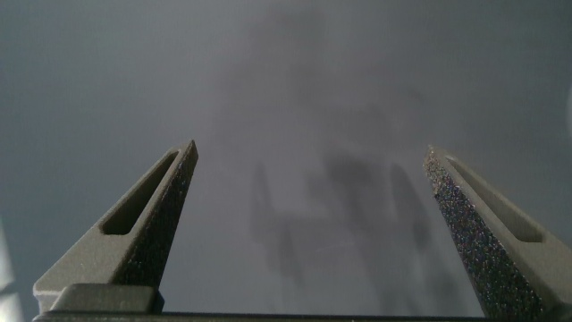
**Question:** If I'm looking through this camera, how far away is the spot at column 522, row 103?
(1) 374 mm
(2) 201 mm
**Answer:** (2)

**Question:** What's the range from the camera to the spot at column 299, row 185?
(1) 618 mm
(2) 232 mm
(3) 379 mm
**Answer:** (2)

**Question:** distance camera the spot at column 516, row 164
(1) 49 mm
(2) 79 mm
(3) 126 mm
(4) 202 mm
**Answer:** (4)

**Question:** Tell me if the spot at column 377, row 140 is nearer to the camera than 350 mm.
(1) No
(2) Yes
**Answer:** (2)

